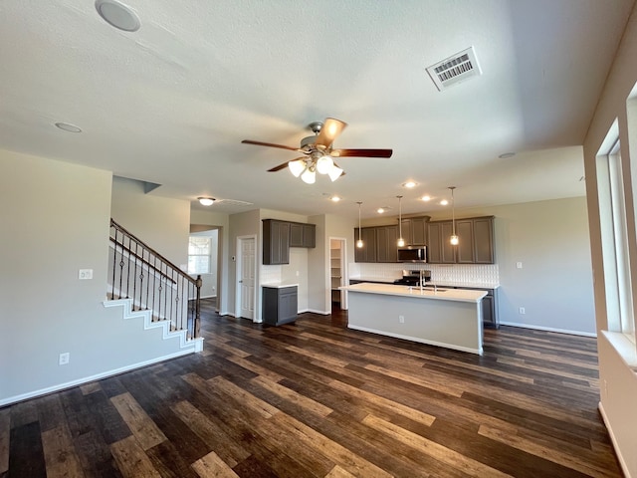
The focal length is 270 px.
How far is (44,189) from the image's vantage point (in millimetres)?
3174

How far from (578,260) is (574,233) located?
526mm

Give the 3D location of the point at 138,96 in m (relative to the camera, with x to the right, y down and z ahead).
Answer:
(-1.30, -1.03, 1.95)

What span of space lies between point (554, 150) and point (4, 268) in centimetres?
618

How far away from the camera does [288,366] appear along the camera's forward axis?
3.77 metres

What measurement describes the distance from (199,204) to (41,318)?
11.0 ft

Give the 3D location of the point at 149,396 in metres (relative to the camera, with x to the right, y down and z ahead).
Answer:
(-1.90, 1.78, 3.03)

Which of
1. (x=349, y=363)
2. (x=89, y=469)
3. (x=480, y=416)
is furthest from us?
(x=349, y=363)

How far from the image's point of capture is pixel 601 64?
1.63 meters

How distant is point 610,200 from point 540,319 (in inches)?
175

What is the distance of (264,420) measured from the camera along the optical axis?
258 centimetres

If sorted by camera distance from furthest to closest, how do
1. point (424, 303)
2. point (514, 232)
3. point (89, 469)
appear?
1. point (514, 232)
2. point (424, 303)
3. point (89, 469)

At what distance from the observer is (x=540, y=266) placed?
557 centimetres

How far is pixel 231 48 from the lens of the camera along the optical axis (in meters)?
1.49

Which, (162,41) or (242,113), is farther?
(242,113)

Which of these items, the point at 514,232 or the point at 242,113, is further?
the point at 514,232

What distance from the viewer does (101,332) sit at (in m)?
3.51

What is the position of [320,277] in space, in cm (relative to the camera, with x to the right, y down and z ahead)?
(7, 103, 724)

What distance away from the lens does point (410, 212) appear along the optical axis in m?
7.16

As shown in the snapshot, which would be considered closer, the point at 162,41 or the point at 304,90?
the point at 162,41

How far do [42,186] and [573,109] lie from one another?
5.39m

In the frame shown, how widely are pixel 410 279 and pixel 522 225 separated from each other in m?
2.63

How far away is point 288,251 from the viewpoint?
6.66 meters
